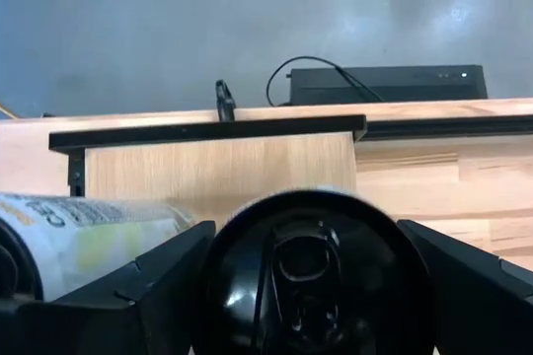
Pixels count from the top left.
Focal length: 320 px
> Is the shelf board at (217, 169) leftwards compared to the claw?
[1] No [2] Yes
2
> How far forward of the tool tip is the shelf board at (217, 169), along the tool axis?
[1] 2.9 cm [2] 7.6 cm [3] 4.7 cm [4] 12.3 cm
4
